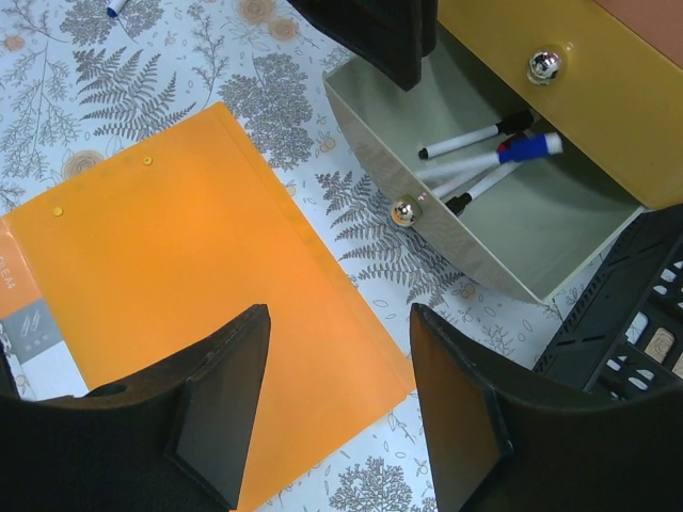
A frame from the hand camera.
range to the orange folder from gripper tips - 25 centimeters
